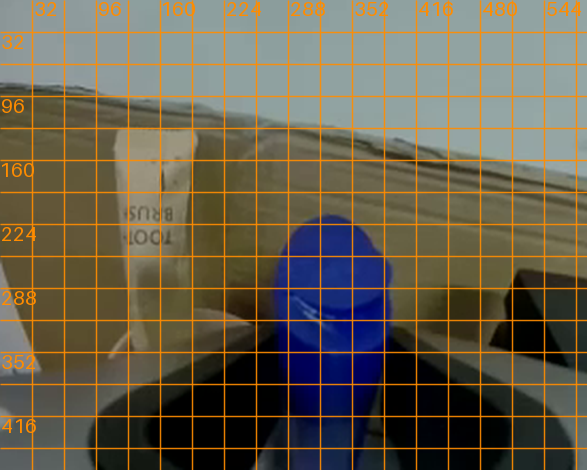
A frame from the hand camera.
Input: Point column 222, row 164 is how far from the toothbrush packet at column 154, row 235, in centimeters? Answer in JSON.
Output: {"estimate_cm": 5}
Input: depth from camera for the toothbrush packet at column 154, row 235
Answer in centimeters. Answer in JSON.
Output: {"estimate_cm": 16}
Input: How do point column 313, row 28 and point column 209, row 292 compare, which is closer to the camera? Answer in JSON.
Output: {"estimate": "point column 313, row 28"}
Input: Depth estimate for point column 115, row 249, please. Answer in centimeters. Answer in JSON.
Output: {"estimate_cm": 23}
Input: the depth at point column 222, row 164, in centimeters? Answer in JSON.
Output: {"estimate_cm": 18}
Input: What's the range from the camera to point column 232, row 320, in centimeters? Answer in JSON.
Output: {"estimate_cm": 19}
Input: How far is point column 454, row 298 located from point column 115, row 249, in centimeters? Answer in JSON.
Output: {"estimate_cm": 23}
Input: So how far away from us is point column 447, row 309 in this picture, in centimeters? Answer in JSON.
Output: {"estimate_cm": 18}
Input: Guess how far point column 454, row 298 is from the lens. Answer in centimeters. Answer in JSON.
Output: {"estimate_cm": 17}
